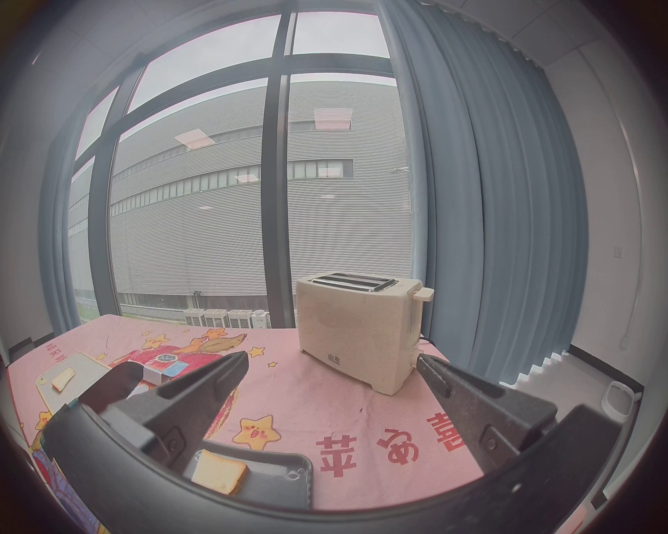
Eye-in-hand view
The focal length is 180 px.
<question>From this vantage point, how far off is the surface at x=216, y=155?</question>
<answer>30.0 inches.</answer>
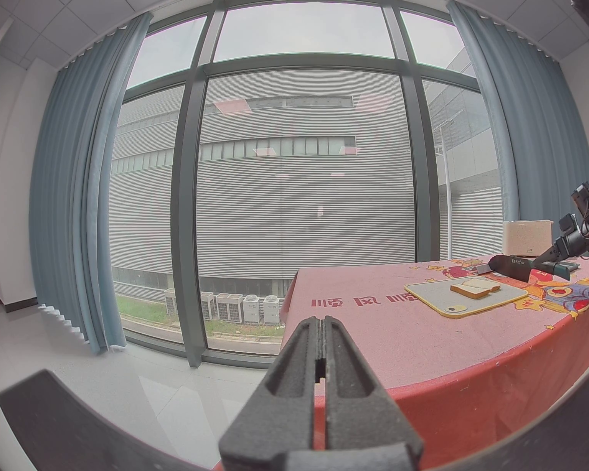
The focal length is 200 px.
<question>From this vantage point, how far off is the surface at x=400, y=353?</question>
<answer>8.7 inches.</answer>
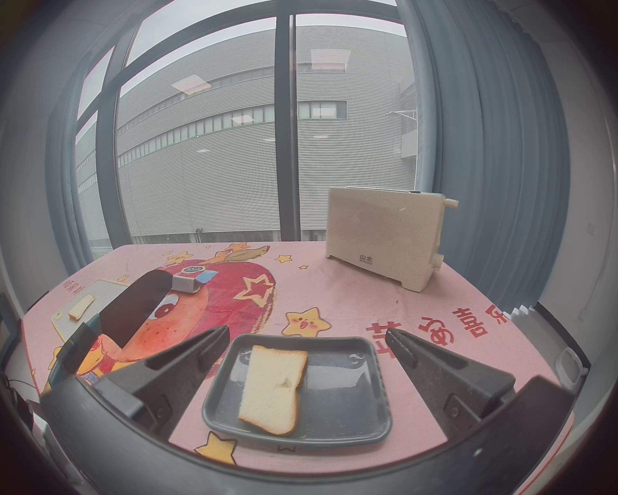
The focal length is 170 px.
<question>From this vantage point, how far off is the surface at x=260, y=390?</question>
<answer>4.8 inches.</answer>
